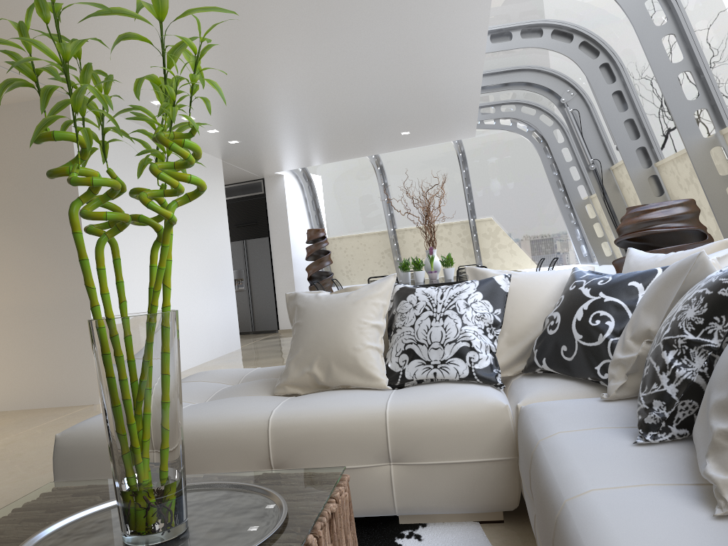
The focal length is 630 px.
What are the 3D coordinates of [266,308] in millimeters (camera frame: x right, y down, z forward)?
(-1823, 674, 11842)

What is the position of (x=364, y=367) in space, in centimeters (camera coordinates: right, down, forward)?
(0, 40, 268)

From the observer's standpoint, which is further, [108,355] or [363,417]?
[363,417]

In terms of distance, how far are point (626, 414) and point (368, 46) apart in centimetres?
431

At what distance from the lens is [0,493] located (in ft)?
11.1

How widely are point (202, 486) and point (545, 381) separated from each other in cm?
136

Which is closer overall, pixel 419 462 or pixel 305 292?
pixel 419 462

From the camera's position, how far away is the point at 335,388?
278 cm

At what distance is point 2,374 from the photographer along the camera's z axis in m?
6.03

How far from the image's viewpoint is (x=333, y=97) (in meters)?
6.84

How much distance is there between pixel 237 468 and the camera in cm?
242

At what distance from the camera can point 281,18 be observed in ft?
15.3

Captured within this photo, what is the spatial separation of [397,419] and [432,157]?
9.46 m

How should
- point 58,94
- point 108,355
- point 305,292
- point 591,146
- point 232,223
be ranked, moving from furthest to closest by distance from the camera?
point 232,223
point 591,146
point 58,94
point 305,292
point 108,355

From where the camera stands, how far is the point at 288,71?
585cm

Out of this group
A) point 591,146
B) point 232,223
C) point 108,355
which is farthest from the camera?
point 232,223

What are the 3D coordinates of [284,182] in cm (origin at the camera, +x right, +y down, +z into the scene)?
(-146, -167, 1161)

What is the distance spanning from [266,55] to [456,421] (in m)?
4.06

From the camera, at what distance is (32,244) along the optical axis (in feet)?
19.5

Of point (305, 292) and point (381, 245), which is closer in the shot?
point (305, 292)

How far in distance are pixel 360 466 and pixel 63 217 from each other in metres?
4.69

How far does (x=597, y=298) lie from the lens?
2.40 meters

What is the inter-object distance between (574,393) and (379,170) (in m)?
9.69
